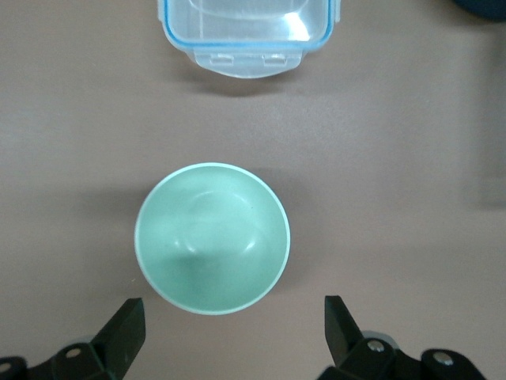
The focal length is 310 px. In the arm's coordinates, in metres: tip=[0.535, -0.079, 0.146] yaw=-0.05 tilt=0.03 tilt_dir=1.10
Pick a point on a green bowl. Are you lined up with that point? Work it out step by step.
Green bowl: at (213, 229)
Going straight down, the gripper lands at: (241, 238)
Gap right in the picture ≈ -0.027 m
Gap up in the picture ≈ 0.009 m
Picture right, in the arm's axes = (cos(yaw), sin(yaw)) = (cos(-0.05), sin(-0.05)) = (0.999, -0.050)
Picture up, in the arm's axes = (-sin(yaw), cos(yaw)) = (0.050, 0.999)
Move = gap right × picture right + gap up × picture up = -0.027 × (0.999, -0.050) + 0.009 × (0.050, 0.999) = (-0.027, 0.010) m
Goal = tip + move = (0.535, -0.079) + (-0.027, 0.010) = (0.508, -0.069) m
Distance to move = √((-0.027)² + 0.010²) = 0.029 m
Lined up (within 0.02 m)? 0.029 ≥ 0.02, so no
